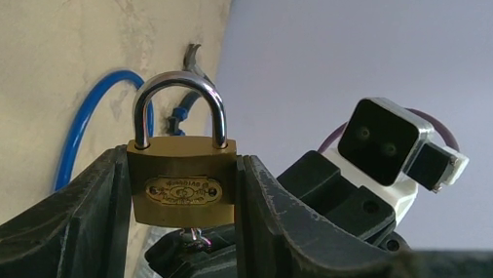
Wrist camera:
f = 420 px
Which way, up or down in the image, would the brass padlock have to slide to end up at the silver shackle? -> up
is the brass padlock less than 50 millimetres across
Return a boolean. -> true
